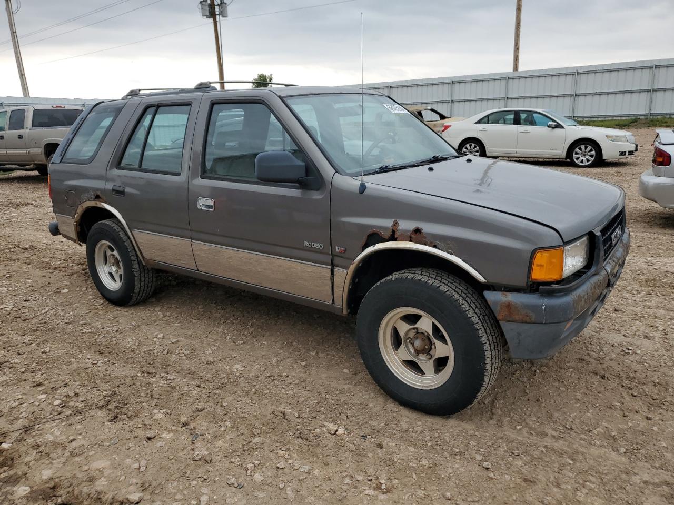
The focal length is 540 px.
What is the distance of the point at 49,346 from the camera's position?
414cm

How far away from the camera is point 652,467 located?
2.64m

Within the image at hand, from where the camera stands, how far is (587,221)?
9.34 feet

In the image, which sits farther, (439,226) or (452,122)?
(452,122)

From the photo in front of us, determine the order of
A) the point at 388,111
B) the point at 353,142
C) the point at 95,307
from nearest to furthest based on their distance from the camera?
the point at 353,142
the point at 388,111
the point at 95,307

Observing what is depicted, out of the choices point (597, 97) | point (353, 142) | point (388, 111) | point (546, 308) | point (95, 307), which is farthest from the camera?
point (597, 97)

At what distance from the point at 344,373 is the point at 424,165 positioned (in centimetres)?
149

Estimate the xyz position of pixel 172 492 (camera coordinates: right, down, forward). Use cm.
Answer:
(-77, 113, 254)

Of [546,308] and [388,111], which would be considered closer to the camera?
[546,308]

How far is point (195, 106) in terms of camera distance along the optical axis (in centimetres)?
399

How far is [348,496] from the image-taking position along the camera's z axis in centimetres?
249

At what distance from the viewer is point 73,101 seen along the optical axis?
29.7 m

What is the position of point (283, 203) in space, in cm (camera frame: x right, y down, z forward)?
(-34, -31, 342)

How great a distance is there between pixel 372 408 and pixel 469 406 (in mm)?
572

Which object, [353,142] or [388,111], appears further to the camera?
[388,111]

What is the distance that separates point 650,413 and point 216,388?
2.60 meters

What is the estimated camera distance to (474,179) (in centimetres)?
329

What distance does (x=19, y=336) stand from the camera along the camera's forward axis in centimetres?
434

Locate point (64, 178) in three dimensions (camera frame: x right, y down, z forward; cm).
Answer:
(-249, -68, 495)

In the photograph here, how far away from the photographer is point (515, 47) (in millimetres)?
24609

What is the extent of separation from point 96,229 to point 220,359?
1.84 meters

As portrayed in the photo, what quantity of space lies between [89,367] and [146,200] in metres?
1.33

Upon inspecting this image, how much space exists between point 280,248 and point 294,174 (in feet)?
1.90
